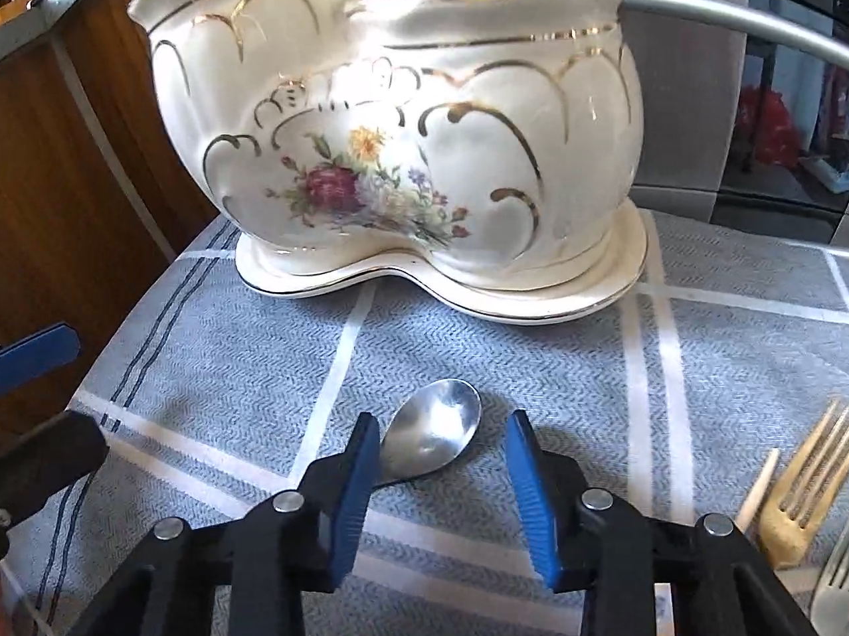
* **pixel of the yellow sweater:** Not in the image.
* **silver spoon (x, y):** (434,437)
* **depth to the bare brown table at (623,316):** Bare brown table not found.
